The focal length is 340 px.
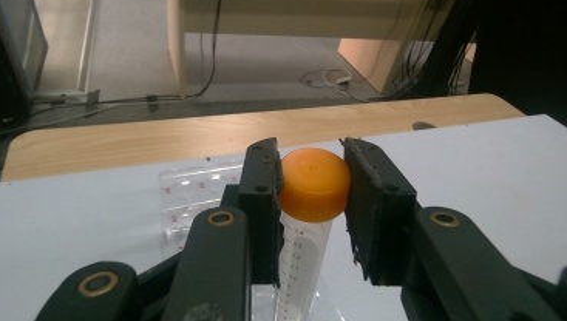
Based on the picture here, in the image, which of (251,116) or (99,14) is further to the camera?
(99,14)

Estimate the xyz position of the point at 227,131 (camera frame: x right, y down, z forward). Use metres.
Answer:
(-0.072, -0.037, 0.435)

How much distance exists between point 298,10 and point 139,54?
3.204 ft

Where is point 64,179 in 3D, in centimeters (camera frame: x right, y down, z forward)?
(-20.6, 1.8, 30.8)

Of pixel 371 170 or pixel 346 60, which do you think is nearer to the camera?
pixel 371 170

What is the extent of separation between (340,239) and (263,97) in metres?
1.478

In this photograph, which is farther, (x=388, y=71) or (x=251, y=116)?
(x=388, y=71)

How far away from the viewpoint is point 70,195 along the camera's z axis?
0.297 meters

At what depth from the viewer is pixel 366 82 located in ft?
6.749

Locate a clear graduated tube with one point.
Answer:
(300, 261)

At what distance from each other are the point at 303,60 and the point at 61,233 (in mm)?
2036

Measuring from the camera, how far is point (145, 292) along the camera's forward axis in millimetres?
63

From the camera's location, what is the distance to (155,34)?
6.944 ft

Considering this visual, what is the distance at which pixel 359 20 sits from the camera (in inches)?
62.99

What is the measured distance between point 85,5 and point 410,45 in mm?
2157

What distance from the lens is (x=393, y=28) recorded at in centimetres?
167.9

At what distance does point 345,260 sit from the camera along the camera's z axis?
299 millimetres

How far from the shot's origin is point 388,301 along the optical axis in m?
0.276

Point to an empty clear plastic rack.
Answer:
(184, 198)
